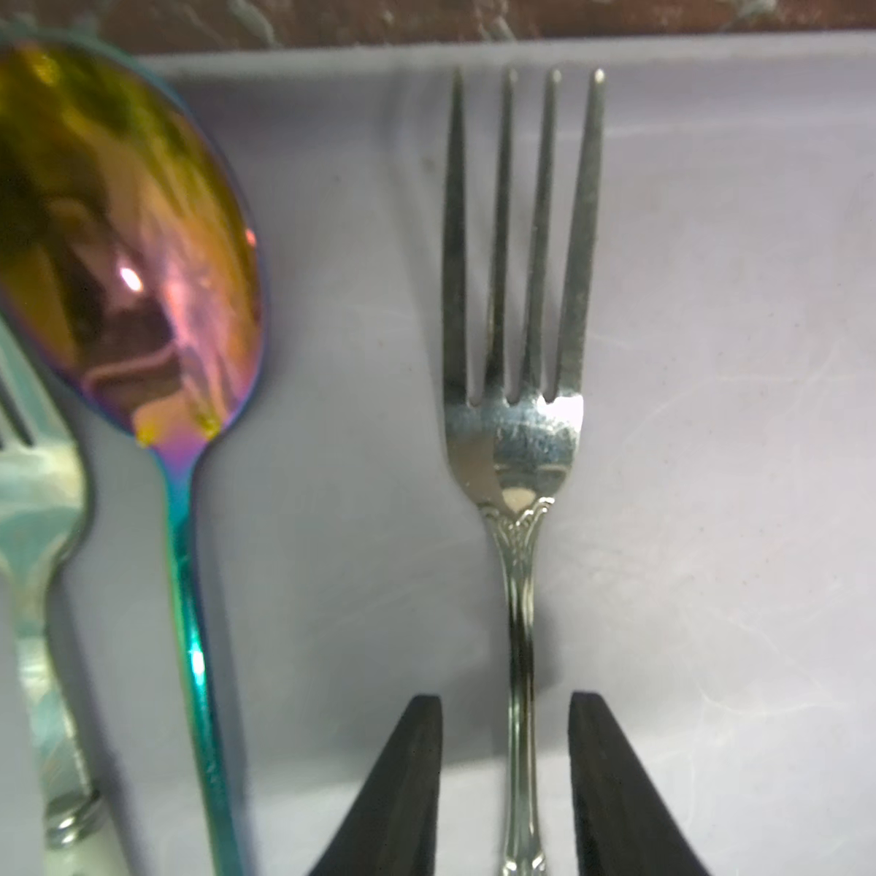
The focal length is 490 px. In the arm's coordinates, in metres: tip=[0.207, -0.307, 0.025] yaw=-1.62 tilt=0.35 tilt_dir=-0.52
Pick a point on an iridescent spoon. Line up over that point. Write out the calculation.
Iridescent spoon: pixel (108, 241)
Going straight down, the gripper lands at: (497, 679)
Gap right in the picture ≈ -0.056 m
Gap up in the picture ≈ 0.079 m
Picture right, in the arm's axes = (cos(yaw), sin(yaw)) = (cos(-1.62), sin(-1.62)) = (-0.049, -0.999)
Picture up, in the arm's axes = (-sin(yaw), cos(yaw)) = (0.999, -0.049)
Move = gap right * picture right + gap up * picture up = -0.056 * (-0.049, -0.999) + 0.079 * (0.999, -0.049) = (0.082, 0.052) m
Goal = tip + move = (0.207, -0.307) + (0.082, 0.052) = (0.289, -0.255) m
Length of the move = sqrt(0.082^2 + 0.052^2) = 0.097 m
Lined up before moving (within 0.02 m)? 0.097 >= 0.02, so no
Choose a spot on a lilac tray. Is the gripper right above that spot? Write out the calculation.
Lilac tray: pixel (867, 379)
Going straight down, the gripper lands at: (497, 679)
Gap right in the picture ≈ 0.080 m
Gap up in the picture ≈ 0.059 m
Picture right, in the arm's axes = (cos(yaw), sin(yaw)) = (cos(-1.62), sin(-1.62)) = (-0.049, -0.999)
Picture up, in the arm's axes = (-sin(yaw), cos(yaw)) = (0.999, -0.049)
Move = gap right * picture right + gap up * picture up = 0.080 * (-0.049, -0.999) + 0.059 * (0.999, -0.049) = (0.055, -0.083) m
Goal = tip + move = (0.207, -0.307) + (0.055, -0.083) = (0.262, -0.390) m
Length of the move = sqrt(0.055^2 + (-0.083)^2) = 0.100 m
Lined up (within 0.02 m)? 0.100 >= 0.02, so no
